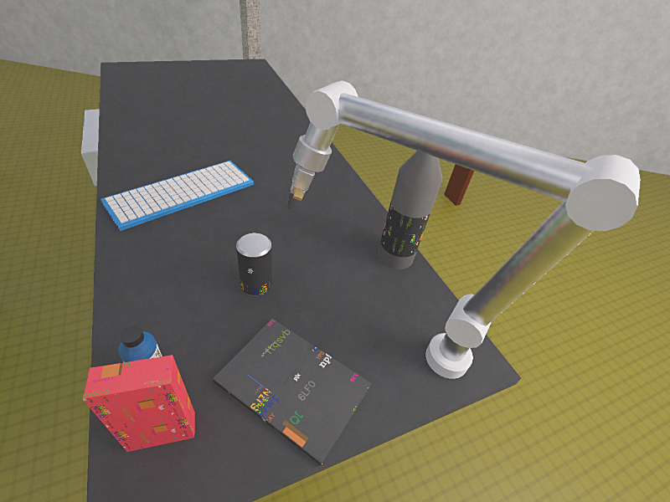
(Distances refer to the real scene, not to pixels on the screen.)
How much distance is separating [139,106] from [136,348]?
108.3 centimetres

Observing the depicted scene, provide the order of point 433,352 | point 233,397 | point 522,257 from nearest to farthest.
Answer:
1. point 522,257
2. point 233,397
3. point 433,352

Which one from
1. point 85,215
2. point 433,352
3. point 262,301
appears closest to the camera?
point 433,352

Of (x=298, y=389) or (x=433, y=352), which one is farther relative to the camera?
(x=433, y=352)

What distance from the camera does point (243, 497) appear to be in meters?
0.513

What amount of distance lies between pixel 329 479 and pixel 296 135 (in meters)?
1.150

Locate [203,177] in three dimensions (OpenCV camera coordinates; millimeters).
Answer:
(-362, -202, 1017)

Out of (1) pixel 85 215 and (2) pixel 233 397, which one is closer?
(2) pixel 233 397

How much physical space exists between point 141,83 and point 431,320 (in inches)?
56.76

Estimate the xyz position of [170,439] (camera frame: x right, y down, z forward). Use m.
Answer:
(-0.243, 0.279, 0.544)

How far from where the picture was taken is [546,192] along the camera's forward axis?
42.4 cm

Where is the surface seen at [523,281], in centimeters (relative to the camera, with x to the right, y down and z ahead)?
(25.2, 4.1, 49.2)

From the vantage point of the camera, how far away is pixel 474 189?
8.345 feet

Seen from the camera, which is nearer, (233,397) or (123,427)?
(123,427)

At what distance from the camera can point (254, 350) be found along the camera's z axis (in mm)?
662

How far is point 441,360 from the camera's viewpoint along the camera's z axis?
2.171 feet

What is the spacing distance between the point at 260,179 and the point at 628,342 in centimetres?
183.3

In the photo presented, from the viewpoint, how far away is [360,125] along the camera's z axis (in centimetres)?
55.6

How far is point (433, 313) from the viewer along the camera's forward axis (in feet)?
2.563

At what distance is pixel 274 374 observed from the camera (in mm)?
634

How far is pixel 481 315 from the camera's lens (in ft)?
1.849

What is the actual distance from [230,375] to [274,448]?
0.138m

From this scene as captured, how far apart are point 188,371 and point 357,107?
51.7 centimetres
